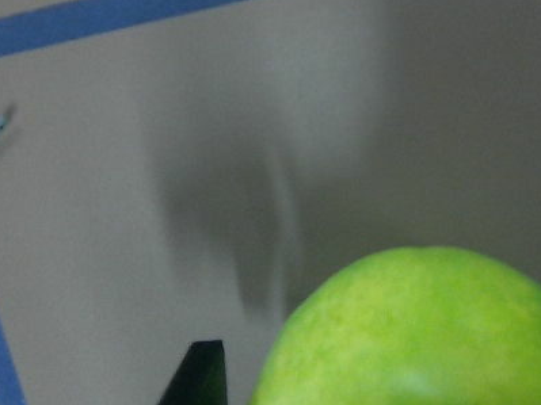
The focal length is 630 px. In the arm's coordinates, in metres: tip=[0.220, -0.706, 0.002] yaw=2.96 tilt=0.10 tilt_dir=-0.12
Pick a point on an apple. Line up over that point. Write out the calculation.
Apple: pixel (425, 347)
Spot straight below the gripper: (413, 352)
Gap right in the image ≈ 0.003 m
Gap up in the image ≈ 0.017 m
Image right, in the arm's axes = (cos(yaw), sin(yaw)) = (cos(2.96), sin(2.96)) = (-0.984, 0.181)
Image up, in the arm's axes = (-sin(yaw), cos(yaw)) = (-0.181, -0.984)
Move = gap right × image right + gap up × image up = 0.003 × (-0.984, 0.181) + 0.017 × (-0.181, -0.984) = (-0.006, -0.016) m
Target = tip + move = (0.220, -0.706) + (-0.006, -0.016) = (0.214, -0.722) m
Length of the move = √((-0.006)² + (-0.016)²) = 0.017 m
Already lined up (within 0.02 m)? 0.017 < 0.02, so yes
